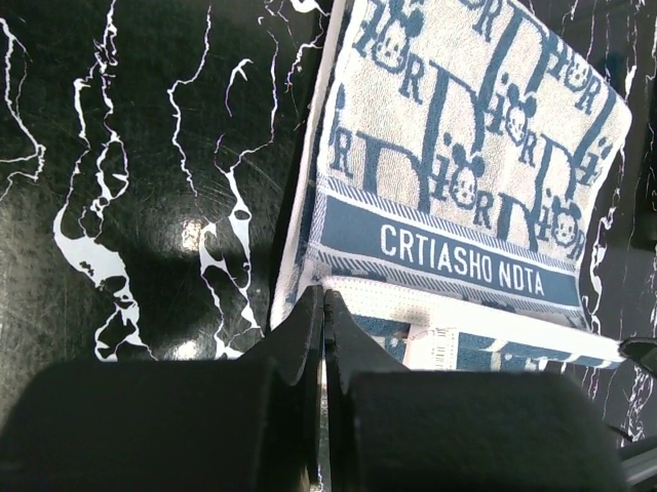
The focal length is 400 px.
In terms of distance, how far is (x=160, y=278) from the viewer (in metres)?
0.172

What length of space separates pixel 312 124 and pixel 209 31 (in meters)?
0.060

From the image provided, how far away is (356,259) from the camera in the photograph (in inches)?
7.84

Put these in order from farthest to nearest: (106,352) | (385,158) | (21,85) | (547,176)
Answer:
(547,176), (385,158), (106,352), (21,85)

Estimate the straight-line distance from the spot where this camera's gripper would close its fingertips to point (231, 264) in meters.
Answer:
0.060

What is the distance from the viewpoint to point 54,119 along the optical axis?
148 millimetres

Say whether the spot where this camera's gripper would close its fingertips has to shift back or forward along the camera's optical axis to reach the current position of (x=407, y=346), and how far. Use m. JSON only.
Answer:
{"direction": "forward", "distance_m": 0.027}

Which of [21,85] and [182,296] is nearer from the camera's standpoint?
[21,85]

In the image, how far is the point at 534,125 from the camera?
0.892ft

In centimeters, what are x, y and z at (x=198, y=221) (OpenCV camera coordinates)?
(-5.9, -1.2, 17.8)

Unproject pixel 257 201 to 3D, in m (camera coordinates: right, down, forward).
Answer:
(-0.035, -0.023, 0.191)

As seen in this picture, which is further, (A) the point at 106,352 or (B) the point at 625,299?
(B) the point at 625,299

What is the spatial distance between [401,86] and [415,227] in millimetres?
76

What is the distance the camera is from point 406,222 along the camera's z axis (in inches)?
8.70

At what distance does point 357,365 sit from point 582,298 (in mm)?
346

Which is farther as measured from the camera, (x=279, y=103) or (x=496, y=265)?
(x=496, y=265)

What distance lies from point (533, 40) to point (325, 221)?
0.620ft

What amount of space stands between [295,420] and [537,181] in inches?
10.97

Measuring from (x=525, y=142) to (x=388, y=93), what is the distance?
11.7cm

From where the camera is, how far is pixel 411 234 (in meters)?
0.222

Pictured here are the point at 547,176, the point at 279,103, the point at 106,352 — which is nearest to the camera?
the point at 106,352

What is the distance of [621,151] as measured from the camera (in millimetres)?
356

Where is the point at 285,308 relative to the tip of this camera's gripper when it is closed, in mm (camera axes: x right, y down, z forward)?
(-20, 9, 46)

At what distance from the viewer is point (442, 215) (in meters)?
0.236

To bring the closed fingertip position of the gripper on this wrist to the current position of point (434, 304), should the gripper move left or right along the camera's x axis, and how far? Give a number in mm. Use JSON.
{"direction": "right", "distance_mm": 47}

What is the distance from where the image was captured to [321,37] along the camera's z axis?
0.199 meters

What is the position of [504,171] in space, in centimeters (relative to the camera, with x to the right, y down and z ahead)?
(11.5, -5.1, 26.2)
